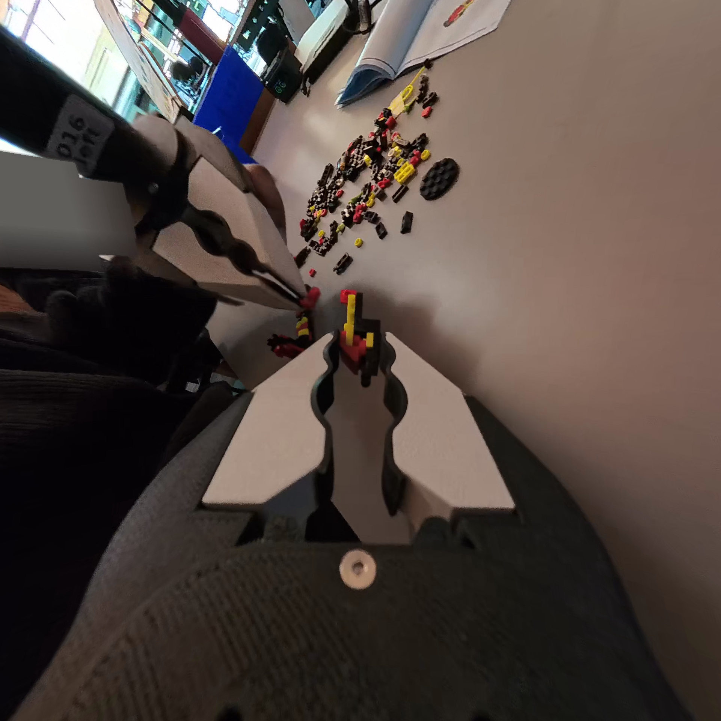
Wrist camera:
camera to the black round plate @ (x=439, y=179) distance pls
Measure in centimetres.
About 23 centimetres from the camera.
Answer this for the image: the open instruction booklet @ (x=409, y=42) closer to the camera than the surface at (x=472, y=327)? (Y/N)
N
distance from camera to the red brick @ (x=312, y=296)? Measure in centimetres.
That's 17 centimetres.
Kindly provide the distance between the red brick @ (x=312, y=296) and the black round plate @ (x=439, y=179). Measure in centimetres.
About 14 centimetres apart.
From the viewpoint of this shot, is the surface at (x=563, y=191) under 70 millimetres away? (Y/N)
N
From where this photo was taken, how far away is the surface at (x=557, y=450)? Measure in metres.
The surface at (x=557, y=450) sits about 0.13 metres away.
